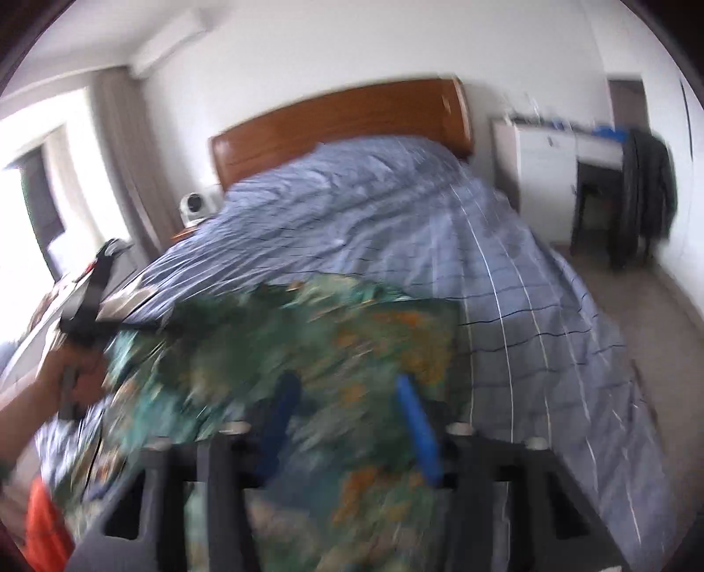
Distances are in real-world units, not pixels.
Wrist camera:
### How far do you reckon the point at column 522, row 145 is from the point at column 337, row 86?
about 1219 mm

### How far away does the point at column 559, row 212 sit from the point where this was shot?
about 1164 mm

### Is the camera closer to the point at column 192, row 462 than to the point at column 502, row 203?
yes

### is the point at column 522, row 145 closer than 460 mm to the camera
no

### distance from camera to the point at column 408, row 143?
about 1248 mm

